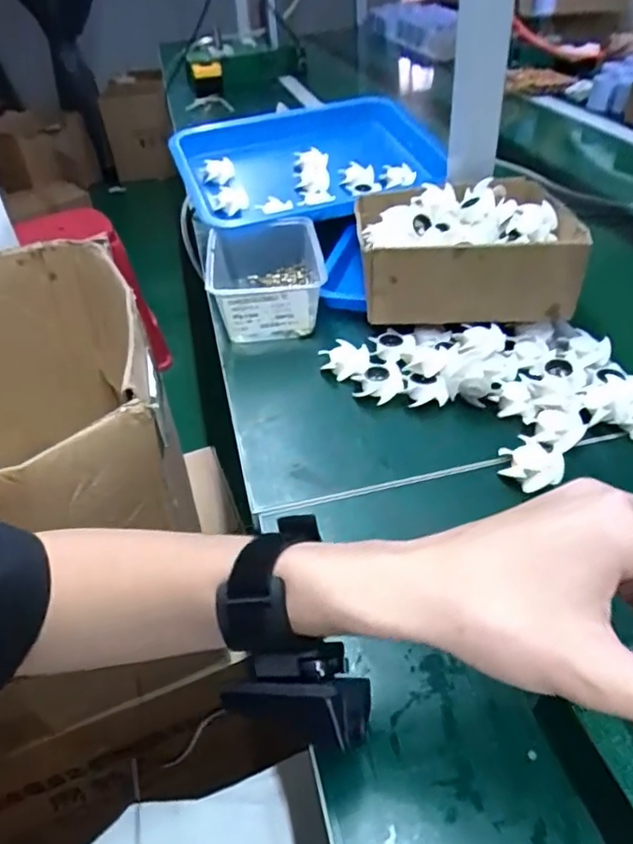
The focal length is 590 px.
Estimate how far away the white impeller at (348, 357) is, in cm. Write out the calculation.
Endpoints: (318, 354), (370, 354)
Actual size ≈ 4.8 cm
Size in the image = 370 - 318 = 52 px
Distance = focal length × actual size / size in the image = 590 × 4.8 / 52 = 54.5 cm
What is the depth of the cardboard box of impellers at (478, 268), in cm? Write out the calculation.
Endpoints: (360, 253), (592, 246)
Actual size ≈ 23.1 cm
Size in the image = √((592 - 360)² + (253 - 246)²) = 232 px
Distance = focal length × actual size / size in the image = 590 × 23.1 / 232 = 58.7 cm
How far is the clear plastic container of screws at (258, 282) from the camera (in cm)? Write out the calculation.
Endpoints: (265, 224), (265, 342)
Actual size ≈ 12.5 cm
Size in the image = 342 - 224 = 118 px
Distance = focal length × actual size / size in the image = 590 × 12.5 / 118 = 62.5 cm
